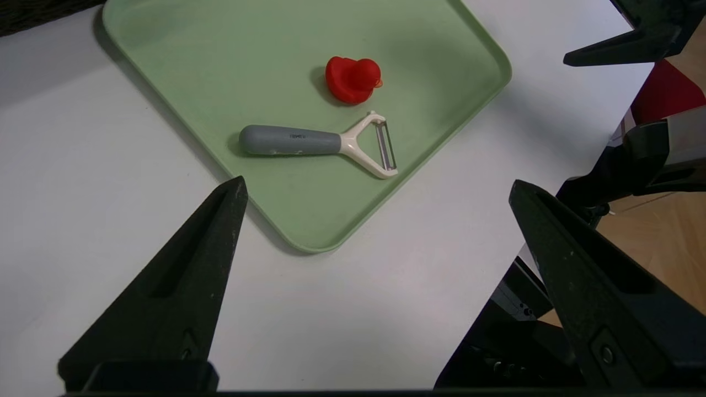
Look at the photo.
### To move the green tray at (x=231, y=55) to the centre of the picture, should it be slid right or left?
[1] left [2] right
[2] right

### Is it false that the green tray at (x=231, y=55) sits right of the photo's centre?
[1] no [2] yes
[2] yes

